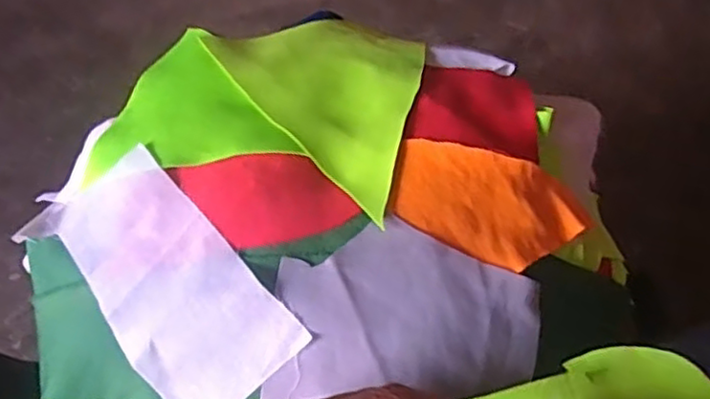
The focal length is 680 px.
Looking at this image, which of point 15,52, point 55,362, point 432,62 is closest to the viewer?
point 55,362

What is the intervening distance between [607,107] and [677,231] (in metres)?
0.22

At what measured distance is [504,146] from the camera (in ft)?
1.40

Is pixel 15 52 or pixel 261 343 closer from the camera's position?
pixel 261 343

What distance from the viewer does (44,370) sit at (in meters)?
0.39

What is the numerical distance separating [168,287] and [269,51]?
0.18 meters

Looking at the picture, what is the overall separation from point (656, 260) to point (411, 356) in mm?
677

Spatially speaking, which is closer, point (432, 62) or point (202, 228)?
point (202, 228)

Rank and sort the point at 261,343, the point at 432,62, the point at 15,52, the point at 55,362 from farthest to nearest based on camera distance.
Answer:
the point at 15,52 → the point at 432,62 → the point at 55,362 → the point at 261,343

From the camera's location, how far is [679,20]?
1135 millimetres

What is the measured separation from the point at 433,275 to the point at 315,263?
0.209ft

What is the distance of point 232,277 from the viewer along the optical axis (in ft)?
1.19

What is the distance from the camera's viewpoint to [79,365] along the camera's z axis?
0.38 metres

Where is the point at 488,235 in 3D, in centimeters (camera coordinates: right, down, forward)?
(7.5, 2.1, 38.4)

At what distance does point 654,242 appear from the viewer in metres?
0.92

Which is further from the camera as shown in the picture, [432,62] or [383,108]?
[432,62]

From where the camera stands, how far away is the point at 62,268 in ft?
1.32

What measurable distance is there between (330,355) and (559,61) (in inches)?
34.06

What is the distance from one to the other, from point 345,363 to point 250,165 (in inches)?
5.13

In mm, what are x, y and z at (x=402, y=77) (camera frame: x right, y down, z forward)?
(30, -77, 437)

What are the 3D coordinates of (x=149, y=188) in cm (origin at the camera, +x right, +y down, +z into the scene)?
(-12.0, -0.6, 39.6)

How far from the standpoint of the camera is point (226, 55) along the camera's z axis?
452 millimetres

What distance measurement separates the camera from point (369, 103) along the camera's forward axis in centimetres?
42.2
